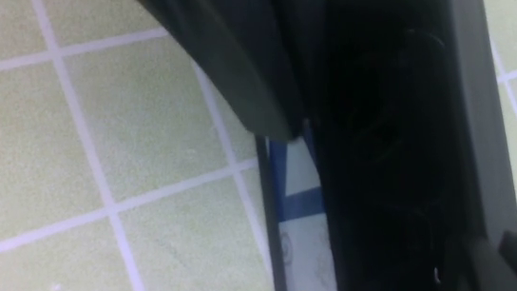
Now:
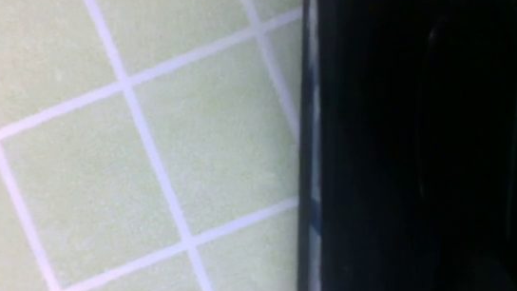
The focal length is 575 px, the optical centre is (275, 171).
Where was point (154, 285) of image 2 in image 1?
[72, 250]
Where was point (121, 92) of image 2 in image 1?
[50, 61]
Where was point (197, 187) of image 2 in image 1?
[122, 156]
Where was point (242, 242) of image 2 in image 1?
[163, 211]
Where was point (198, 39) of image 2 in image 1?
[129, 25]
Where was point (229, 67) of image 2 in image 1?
[157, 53]
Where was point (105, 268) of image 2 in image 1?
[20, 231]
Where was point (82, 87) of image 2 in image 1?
[10, 51]
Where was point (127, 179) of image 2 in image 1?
[51, 143]
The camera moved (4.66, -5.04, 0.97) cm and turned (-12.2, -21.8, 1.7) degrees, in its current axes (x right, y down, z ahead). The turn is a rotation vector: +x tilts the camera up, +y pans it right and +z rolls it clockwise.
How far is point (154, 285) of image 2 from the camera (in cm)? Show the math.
In image 1: (72, 250)
Lens distortion: small
With the camera's turn undone = (72, 250) rotated by (12.2, 21.8, -1.7) degrees = (300, 127)
Shift in y = 127 - 285 = -158 px
Pixels from centre = 127 - 171 = -44 px
Depth = (focal length * move down - pixels from centre * move ahead) / shift = (575 * (-5.04) - (-44) * 0.97) / (-158) = (-2898 - (-42.68)) / (-158) = -2855.32 / (-158) = 18.1 cm
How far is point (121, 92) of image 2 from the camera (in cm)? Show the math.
In image 1: (50, 61)
Lens distortion: small
With the camera's turn undone = (50, 61) rotated by (12.2, 21.8, -1.7) degrees = (269, -58)
Shift in y = -58 - 92 = -150 px
Pixels from centre = -58 - 171 = -229 px
Depth = (focal length * move down - pixels from centre * move ahead) / shift = (575 * (-5.04) - (-229) * 0.97) / (-150) = (-2898 - (-222.13)) / (-150) = -2675.87 / (-150) = 17.8 cm
